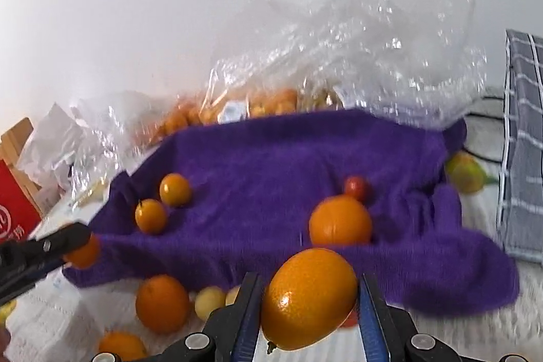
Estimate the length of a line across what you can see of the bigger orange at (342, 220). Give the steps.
Physical size ≈ 4.1 cm
Edges: (309, 220), (371, 220)
Size in pixels = 371 - 309 = 62 px
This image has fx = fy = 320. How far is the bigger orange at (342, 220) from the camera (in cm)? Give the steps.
Distance = focal length · physical size / size in pixels = 320 · 4.1 / 62 = 21.2 cm
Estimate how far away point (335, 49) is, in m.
0.383
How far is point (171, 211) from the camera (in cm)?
30.8
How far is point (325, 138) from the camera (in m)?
0.349
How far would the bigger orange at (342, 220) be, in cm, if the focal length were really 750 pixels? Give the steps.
Distance = focal length · physical size / size in pixels = 750 · 4.1 / 62 = 49.6 cm
